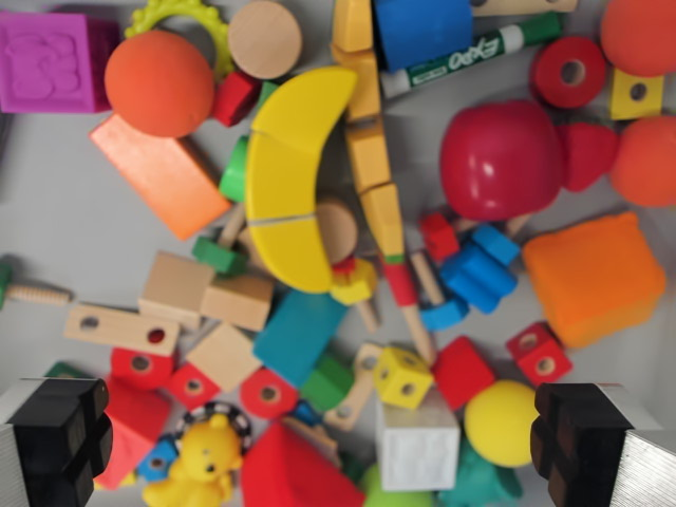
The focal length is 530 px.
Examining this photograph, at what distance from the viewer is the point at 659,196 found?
36.2cm

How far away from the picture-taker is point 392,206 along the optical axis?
1.107 feet

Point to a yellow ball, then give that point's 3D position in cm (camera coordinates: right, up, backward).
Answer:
(502, 421), at (11.3, -12.1, -38.9)

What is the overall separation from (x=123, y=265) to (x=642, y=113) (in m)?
0.391

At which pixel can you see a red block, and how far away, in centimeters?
[297, 470], 40.0 centimeters

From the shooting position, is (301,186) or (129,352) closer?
(301,186)

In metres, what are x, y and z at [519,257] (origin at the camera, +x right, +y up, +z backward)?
(0.132, -0.002, -0.411)

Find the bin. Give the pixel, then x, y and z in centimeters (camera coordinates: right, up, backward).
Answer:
(48, 212), at (-21.2, 3.0, -38.4)

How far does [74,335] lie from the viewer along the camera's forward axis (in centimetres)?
39.9

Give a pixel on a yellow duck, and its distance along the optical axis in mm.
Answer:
(206, 459), 411 mm

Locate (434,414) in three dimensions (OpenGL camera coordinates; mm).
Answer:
(67, -122, -409)

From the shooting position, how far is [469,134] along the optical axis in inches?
12.67

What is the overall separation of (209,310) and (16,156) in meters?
0.169

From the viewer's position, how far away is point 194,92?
30.6cm

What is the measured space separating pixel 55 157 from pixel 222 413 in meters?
0.227

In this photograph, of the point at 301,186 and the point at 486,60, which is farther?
the point at 486,60

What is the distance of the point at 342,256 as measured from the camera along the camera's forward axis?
359 mm

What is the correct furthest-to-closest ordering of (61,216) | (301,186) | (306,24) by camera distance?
(61,216) > (306,24) > (301,186)

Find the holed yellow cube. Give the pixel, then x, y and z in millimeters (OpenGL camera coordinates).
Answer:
(404,378), at (43, -93, -400)

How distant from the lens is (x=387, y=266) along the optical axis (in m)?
0.390

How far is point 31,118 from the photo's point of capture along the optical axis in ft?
1.188

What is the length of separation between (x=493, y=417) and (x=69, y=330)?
31.9 centimetres
